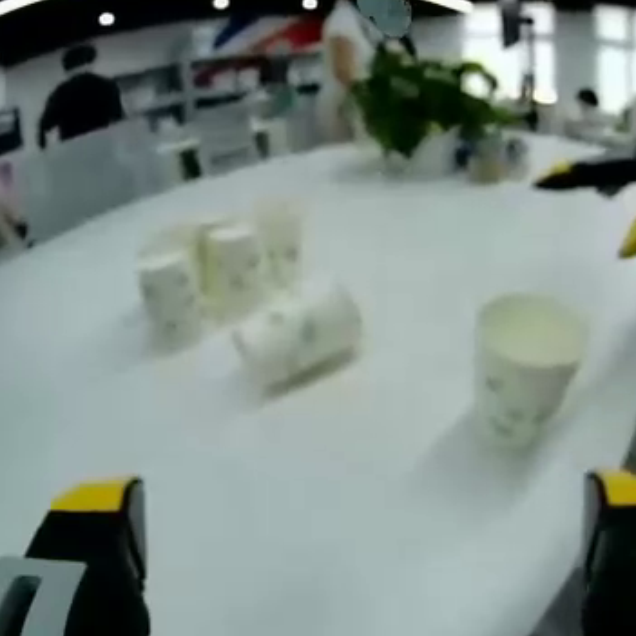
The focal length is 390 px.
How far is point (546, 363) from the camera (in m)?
0.17
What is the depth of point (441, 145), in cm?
78.5
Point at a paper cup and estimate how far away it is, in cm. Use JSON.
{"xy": [314, 325], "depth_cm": 28.0}
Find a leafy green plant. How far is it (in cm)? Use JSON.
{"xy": [410, 98], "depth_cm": 66.9}
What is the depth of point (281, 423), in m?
0.26
